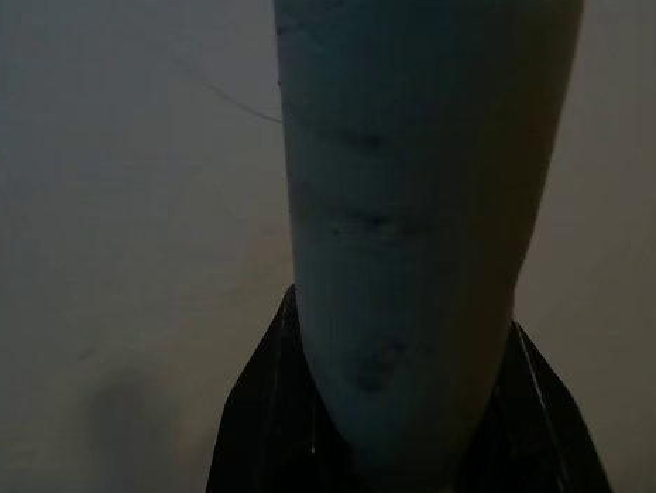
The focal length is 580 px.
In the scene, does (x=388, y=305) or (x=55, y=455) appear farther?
(x=55, y=455)

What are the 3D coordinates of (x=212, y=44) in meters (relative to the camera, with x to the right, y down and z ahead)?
(-0.041, -0.071, 0.201)

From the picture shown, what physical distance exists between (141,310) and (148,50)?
10.6 cm

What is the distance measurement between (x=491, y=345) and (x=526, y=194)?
18 mm

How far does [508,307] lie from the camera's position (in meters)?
0.066

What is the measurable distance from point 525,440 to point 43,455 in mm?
252

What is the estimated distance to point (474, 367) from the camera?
0.211 feet

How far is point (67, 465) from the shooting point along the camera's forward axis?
267 mm

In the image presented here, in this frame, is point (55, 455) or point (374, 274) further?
point (55, 455)

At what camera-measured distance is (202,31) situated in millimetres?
198

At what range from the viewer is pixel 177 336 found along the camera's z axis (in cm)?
25.6

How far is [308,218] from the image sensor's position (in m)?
0.061

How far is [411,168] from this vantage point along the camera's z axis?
0.053 metres

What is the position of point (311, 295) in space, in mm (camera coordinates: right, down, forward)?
(-2, 6, 66)

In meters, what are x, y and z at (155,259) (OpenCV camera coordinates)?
(-0.069, 0.005, 0.235)

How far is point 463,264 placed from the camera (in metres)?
0.056

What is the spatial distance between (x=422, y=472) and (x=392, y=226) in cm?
3.4

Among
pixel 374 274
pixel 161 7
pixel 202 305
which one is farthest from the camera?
pixel 202 305

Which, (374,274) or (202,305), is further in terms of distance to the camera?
(202,305)

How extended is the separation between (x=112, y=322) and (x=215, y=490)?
7.62 inches

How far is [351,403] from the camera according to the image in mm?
66

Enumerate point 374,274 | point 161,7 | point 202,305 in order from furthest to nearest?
point 202,305 > point 161,7 > point 374,274

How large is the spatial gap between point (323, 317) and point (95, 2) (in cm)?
16.4
